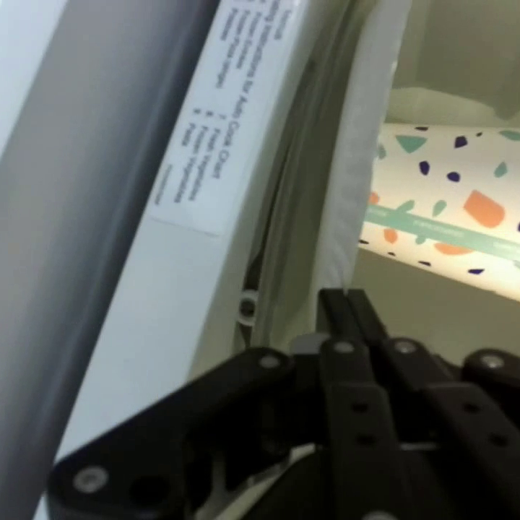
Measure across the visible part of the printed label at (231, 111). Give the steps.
Real span ≈ 2.8 cm
Edges: (187, 95), (267, 124)
Span in the image = sqrt((267 - 187)^2 + (124 - 95)^2) = 85 px
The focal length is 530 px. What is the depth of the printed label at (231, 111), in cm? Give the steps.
Depth = focal length * real span / span in the image = 530 * 2.8 / 85 = 17.5 cm
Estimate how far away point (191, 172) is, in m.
0.17
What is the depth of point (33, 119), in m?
0.13
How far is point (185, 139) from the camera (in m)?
0.17
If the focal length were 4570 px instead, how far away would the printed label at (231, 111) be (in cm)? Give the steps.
Depth = focal length * real span / span in the image = 4570 * 2.8 / 85 = 150.5 cm
